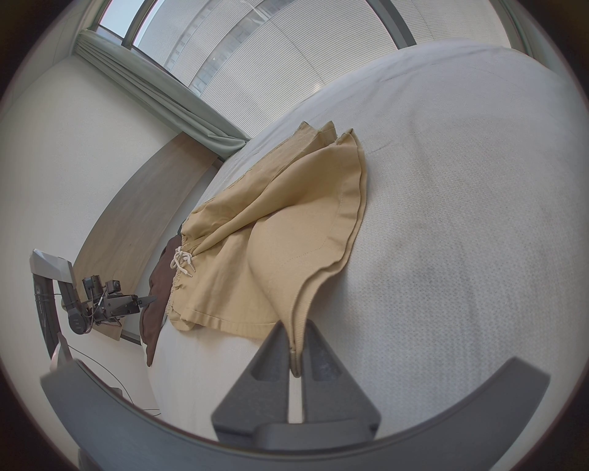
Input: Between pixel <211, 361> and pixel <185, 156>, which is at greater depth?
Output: pixel <185, 156>
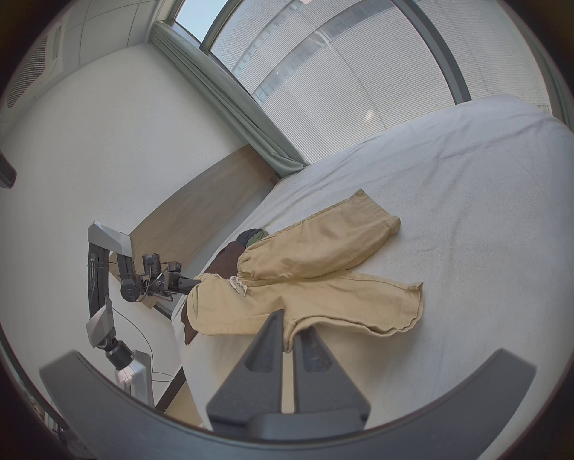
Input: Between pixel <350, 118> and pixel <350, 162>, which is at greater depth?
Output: pixel <350, 118>
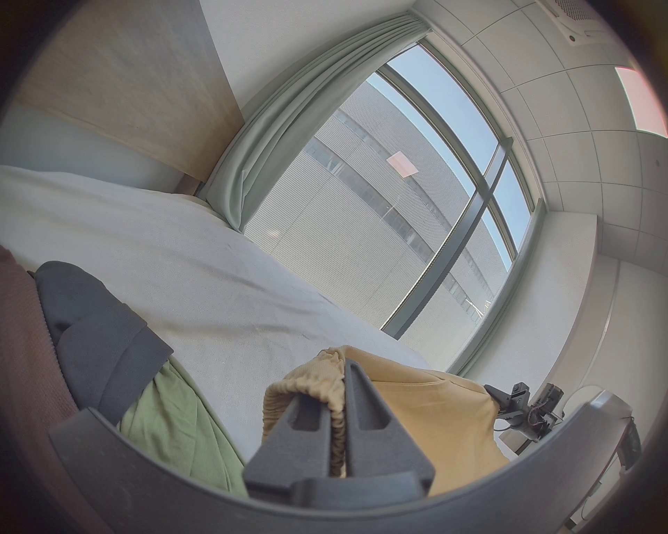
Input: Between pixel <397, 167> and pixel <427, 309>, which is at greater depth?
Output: pixel <427, 309>
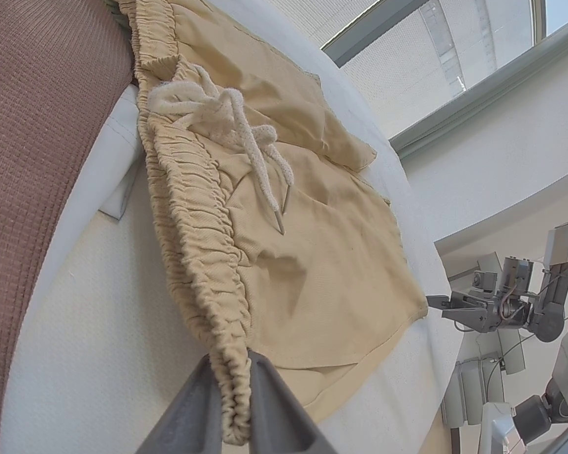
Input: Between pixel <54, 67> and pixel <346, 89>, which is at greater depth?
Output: pixel <346, 89>
